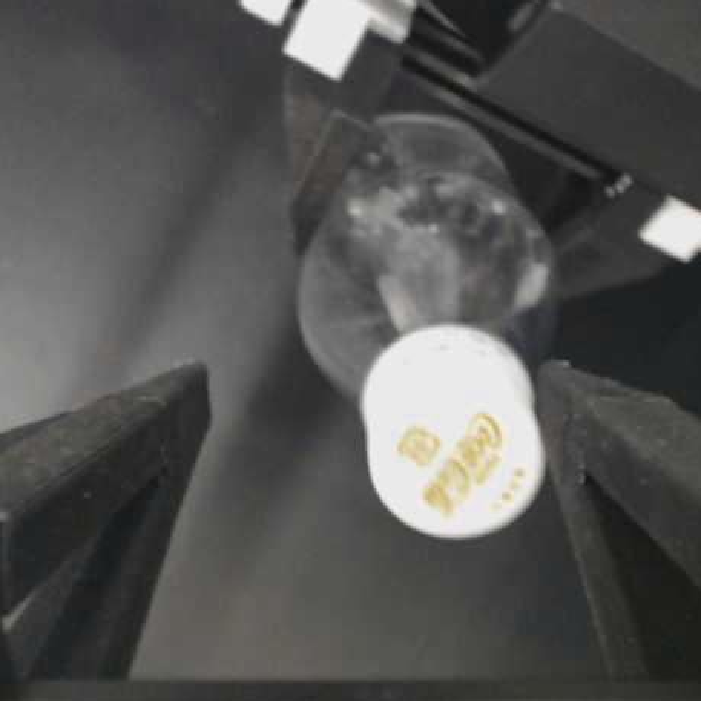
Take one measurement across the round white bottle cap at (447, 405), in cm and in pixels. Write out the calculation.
Physical span ≈ 3.8 cm
Edges: (434, 326), (469, 537)
Span in the image = √((469 - 434)² + (537 - 326)²) = 214 px
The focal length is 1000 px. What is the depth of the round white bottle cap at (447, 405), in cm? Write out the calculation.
Depth = focal length · physical span / span in the image = 1000 · 3.8 / 214 = 17.8 cm
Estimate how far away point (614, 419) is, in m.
0.120
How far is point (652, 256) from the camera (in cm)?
26.9
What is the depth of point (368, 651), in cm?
41.3
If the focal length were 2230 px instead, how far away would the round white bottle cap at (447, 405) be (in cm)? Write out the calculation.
Depth = focal length · physical span / span in the image = 2230 · 3.8 / 214 = 39.6 cm
